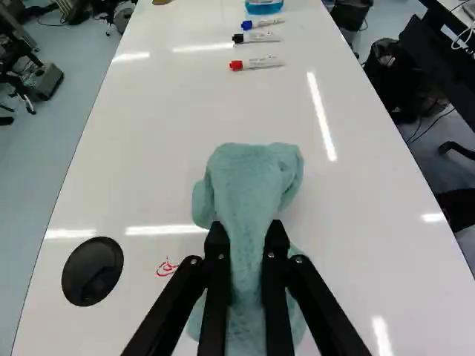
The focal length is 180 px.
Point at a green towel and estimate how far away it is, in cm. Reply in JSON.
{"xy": [249, 179], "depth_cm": 13.2}
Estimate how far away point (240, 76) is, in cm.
39.4
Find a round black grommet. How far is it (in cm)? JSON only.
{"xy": [92, 272], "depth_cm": 24.0}
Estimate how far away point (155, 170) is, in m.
0.305
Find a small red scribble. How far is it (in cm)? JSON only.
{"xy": [166, 268], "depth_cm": 23.8}
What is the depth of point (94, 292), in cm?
23.0
